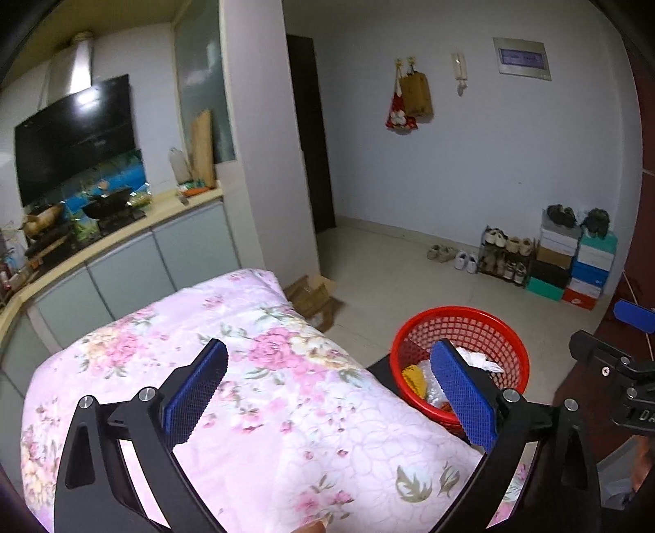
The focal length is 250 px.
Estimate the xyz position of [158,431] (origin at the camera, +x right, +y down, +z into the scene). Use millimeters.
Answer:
(-47, 44, 48)

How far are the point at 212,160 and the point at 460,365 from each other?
4.149ft

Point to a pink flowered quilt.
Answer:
(254, 389)

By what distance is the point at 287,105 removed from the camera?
3.046 feet

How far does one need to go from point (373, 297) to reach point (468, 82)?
5.397 feet

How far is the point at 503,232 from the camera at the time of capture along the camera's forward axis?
1516 millimetres

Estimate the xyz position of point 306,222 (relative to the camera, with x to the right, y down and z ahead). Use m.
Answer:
(-0.101, -0.244, 1.219)

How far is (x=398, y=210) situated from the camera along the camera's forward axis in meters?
2.114

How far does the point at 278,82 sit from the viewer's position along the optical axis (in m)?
0.852

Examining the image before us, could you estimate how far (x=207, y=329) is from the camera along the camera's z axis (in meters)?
0.371

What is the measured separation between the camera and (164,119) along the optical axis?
1.141m

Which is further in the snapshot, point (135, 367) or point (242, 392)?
point (135, 367)

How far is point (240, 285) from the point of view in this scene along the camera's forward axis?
1.581 feet

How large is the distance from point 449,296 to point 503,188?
877mm

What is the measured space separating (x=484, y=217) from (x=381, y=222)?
0.976 metres

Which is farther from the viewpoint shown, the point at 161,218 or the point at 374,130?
the point at 374,130

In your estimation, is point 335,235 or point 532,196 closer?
point 532,196

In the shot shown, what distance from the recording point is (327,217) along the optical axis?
100.43 inches
